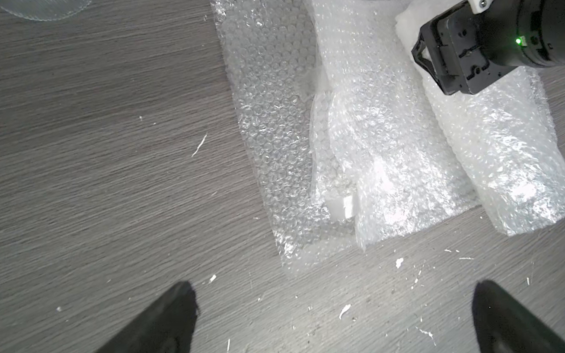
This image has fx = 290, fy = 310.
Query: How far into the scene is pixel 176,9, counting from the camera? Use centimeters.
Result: 29.6 cm
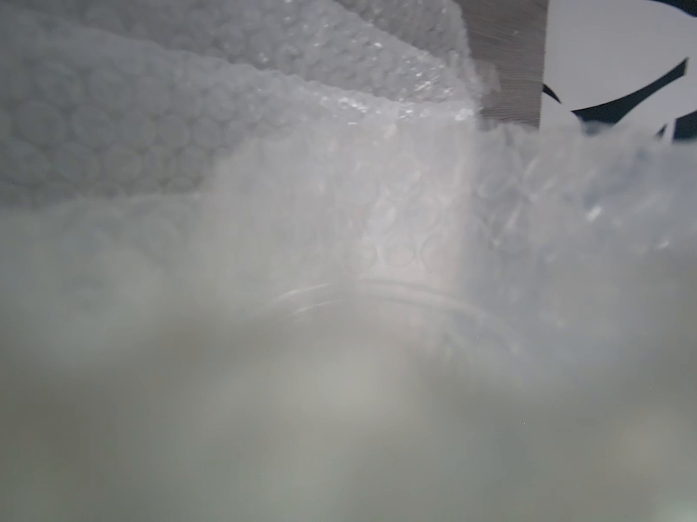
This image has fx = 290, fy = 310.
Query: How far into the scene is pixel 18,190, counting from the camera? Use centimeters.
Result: 8.9 cm
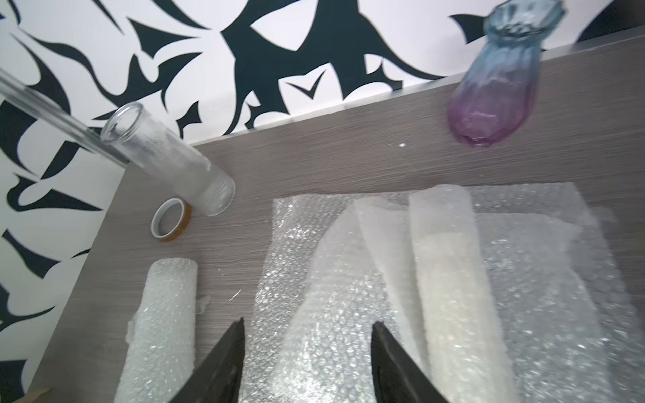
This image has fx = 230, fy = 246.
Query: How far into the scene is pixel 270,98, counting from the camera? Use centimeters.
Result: 48.9 cm
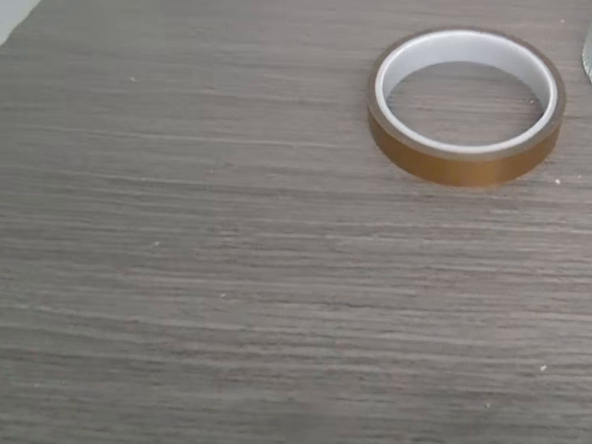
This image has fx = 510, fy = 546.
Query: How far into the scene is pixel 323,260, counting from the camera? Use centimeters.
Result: 19.8 cm
